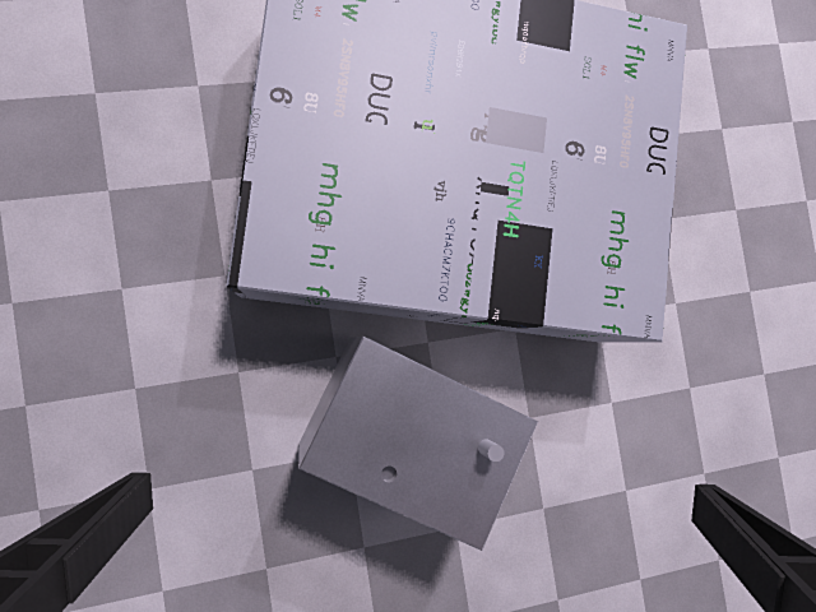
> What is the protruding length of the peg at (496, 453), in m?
0.012 m.
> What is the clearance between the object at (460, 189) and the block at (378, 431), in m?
0.012 m.
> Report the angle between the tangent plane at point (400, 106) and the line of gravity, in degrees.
90 degrees.
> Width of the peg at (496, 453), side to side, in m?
0.006 m.
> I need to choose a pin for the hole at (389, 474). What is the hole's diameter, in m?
0.006 m.
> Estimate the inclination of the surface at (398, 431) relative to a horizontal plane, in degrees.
0 degrees.
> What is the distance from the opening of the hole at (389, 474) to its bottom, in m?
0.004 m.
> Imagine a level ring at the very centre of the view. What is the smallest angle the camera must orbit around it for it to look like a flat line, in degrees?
79 degrees.
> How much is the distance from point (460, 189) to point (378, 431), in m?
0.097 m.
